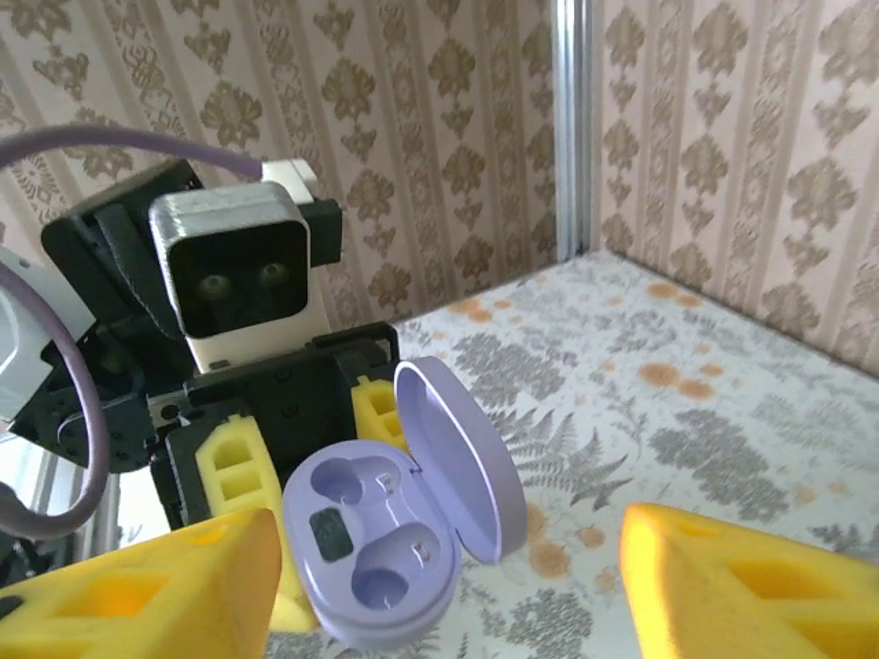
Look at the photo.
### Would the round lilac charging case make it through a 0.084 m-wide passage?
Yep

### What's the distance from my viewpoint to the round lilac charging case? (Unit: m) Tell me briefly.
About 0.141 m.

